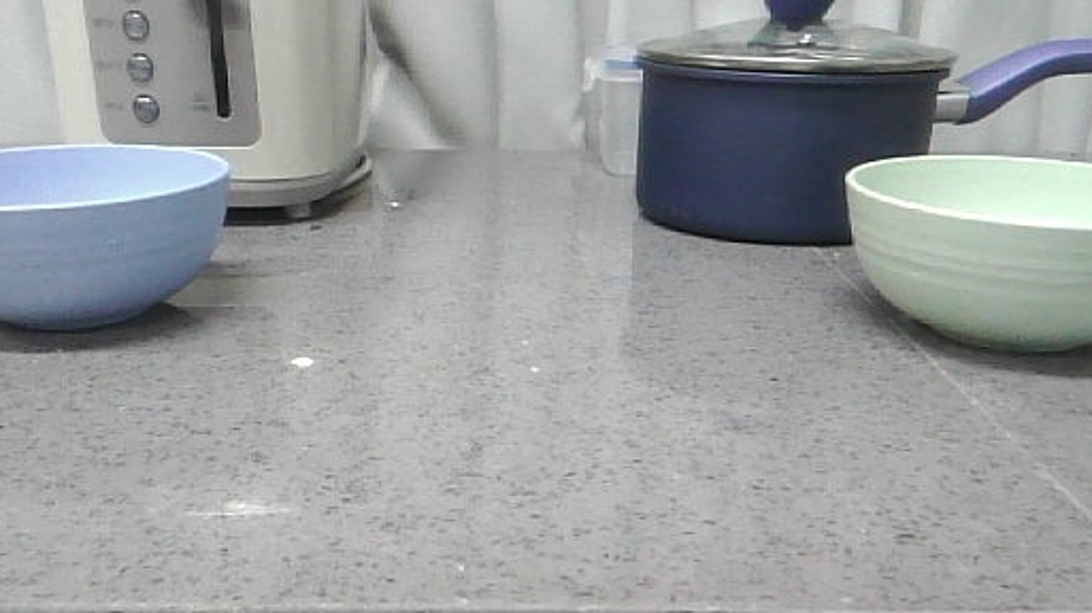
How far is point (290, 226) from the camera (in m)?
0.60
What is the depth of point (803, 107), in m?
0.52
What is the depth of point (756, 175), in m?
0.53
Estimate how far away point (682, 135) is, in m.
0.55
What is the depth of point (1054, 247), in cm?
34.8
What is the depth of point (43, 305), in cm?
39.1
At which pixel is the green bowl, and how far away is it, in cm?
(1001, 252), 35.5 cm
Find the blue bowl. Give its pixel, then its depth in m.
(45, 237), 0.371 m
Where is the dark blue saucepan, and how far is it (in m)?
(733, 156), 0.533 m
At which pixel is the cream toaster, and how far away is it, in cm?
(243, 52), 54.3 cm
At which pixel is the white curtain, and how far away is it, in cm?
(475, 39), 83.7 cm
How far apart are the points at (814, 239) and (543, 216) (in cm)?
34.2
